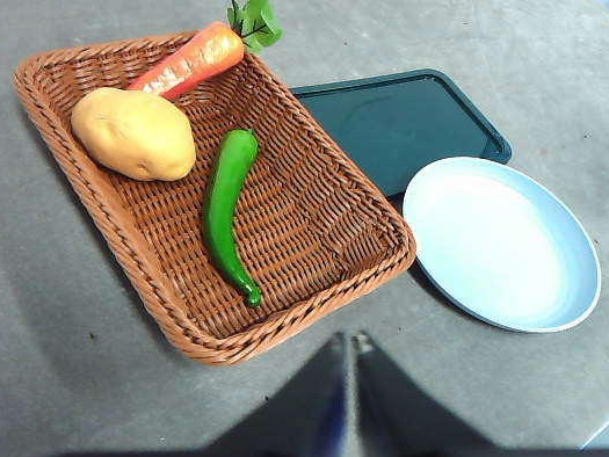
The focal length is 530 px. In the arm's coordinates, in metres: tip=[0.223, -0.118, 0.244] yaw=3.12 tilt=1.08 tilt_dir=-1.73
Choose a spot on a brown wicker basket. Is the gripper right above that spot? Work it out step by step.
Brown wicker basket: pixel (319, 259)
Where the gripper would land: below the image
Error right in the image: about 0.030 m
Error up in the image: about 0.202 m
Image right, in the arm's axes = (cos(yaw), sin(yaw)) = (cos(3.12), sin(3.12)) = (-1.000, 0.022)
Image up, in the arm's axes = (-sin(yaw), cos(yaw)) = (-0.022, -1.000)
Move = error right * image right + error up * image up = 0.030 * (-1.000, 0.022) + 0.202 * (-0.022, -1.000) = (-0.034, -0.201) m
Target = tip + move = (0.223, -0.118) + (-0.034, -0.201) = (0.189, -0.319) m
Length of the move = sqrt((-0.034)^2 + (-0.201)^2) = 0.204 m
Lined up (within 0.02 m)? 0.204 >= 0.02, so no
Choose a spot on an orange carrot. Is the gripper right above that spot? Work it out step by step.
Orange carrot: pixel (193, 62)
Where the gripper would land: below the image
Error right in the image: about -0.097 m
Error up in the image: about 0.339 m
Image right, in the arm's axes = (cos(yaw), sin(yaw)) = (cos(3.12), sin(3.12)) = (-1.000, 0.022)
Image up, in the arm's axes = (-sin(yaw), cos(yaw)) = (-0.022, -1.000)
Move = error right * image right + error up * image up = -0.097 * (-1.000, 0.022) + 0.339 * (-0.022, -1.000) = (0.090, -0.341) m
Target = tip + move = (0.223, -0.118) + (0.090, -0.341) = (0.313, -0.459) m
Length of the move = sqrt(0.090^2 + (-0.341)^2) = 0.353 m
Lined up (within 0.02 m)? 0.353 >= 0.02, so no
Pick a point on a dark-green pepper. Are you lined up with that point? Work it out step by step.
Dark-green pepper: pixel (223, 210)
Where the gripper would land: below the image
Error right in the image: about -0.052 m
Error up in the image: about 0.214 m
Image right, in the arm's axes = (cos(yaw), sin(yaw)) = (cos(3.12), sin(3.12)) = (-1.000, 0.022)
Image up, in the arm's axes = (-sin(yaw), cos(yaw)) = (-0.022, -1.000)
Move = error right * image right + error up * image up = -0.052 * (-1.000, 0.022) + 0.214 * (-0.022, -1.000) = (0.047, -0.215) m
Target = tip + move = (0.223, -0.118) + (0.047, -0.215) = (0.270, -0.333) m
Length of the move = sqrt(0.047^2 + (-0.215)^2) = 0.220 m
Lined up (within 0.02 m)? 0.220 >= 0.02, so no
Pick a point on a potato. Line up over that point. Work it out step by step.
Potato: pixel (133, 133)
Where the gripper would land: below the image
Error right in the image: about -0.119 m
Error up in the image: about 0.237 m
Image right, in the arm's axes = (cos(yaw), sin(yaw)) = (cos(3.12), sin(3.12)) = (-1.000, 0.022)
Image up, in the arm's axes = (-sin(yaw), cos(yaw)) = (-0.022, -1.000)
Move = error right * image right + error up * image up = -0.119 * (-1.000, 0.022) + 0.237 * (-0.022, -1.000) = (0.114, -0.240) m
Target = tip + move = (0.223, -0.118) + (0.114, -0.240) = (0.337, -0.358) m
Length of the move = sqrt(0.114^2 + (-0.240)^2) = 0.266 m
Lined up before moving (within 0.02 m)? 0.266 >= 0.02, so no
